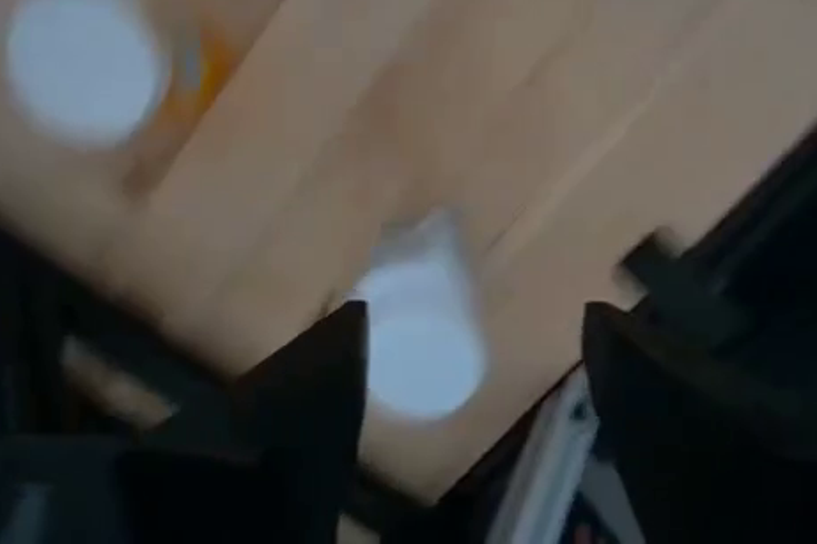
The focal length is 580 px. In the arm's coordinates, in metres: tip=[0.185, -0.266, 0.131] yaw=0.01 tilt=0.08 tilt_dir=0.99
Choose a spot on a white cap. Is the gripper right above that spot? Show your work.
White cap: pixel (85, 62)
Spot straight below the gripper: (439, 172)
Error right in the image ≈ -0.118 m
Error up in the image ≈ 0.050 m
Image right, in the arm's axes = (cos(yaw), sin(yaw)) = (cos(0.01), sin(0.01)) = (1.000, 0.010)
Image up, in the arm's axes = (-sin(yaw), cos(yaw)) = (-0.010, 1.000)
Move = error right × image right + error up × image up = -0.118 × (1.000, 0.010) + 0.050 × (-0.010, 1.000) = (-0.118, 0.049) m
Target = tip + move = (0.185, -0.266) + (-0.118, 0.049) = (0.067, -0.217) m
Distance to move = √((-0.118)² + 0.049²) = 0.128 m
Lined up (within 0.02 m)? 0.128 ≥ 0.02, so no
